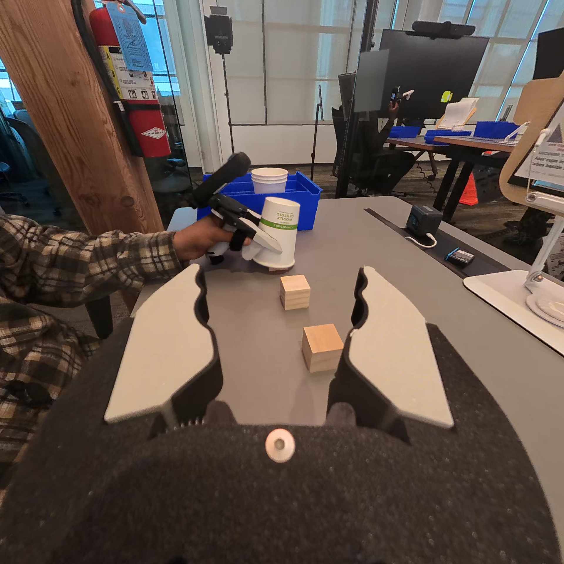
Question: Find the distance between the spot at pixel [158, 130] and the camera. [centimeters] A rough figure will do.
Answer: The camera is separated from the spot at pixel [158, 130] by 68 centimeters.

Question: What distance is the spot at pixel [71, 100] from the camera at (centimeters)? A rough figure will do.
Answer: From the viewpoint of this photo, the spot at pixel [71, 100] is 57 centimeters away.

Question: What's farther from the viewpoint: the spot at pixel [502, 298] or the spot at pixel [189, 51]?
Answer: Between the spot at pixel [502, 298] and the spot at pixel [189, 51], the more distant from the lens is the spot at pixel [189, 51].

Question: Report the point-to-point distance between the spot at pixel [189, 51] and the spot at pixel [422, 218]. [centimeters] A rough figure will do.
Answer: The 3D distance between the spot at pixel [189, 51] and the spot at pixel [422, 218] comes to 490 centimeters.

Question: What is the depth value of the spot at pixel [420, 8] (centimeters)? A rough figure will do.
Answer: The spot at pixel [420, 8] lies at roughly 380 centimeters from the camera.

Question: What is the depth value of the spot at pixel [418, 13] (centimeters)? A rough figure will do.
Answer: From the look of it, the spot at pixel [418, 13] is 385 centimeters from the camera.

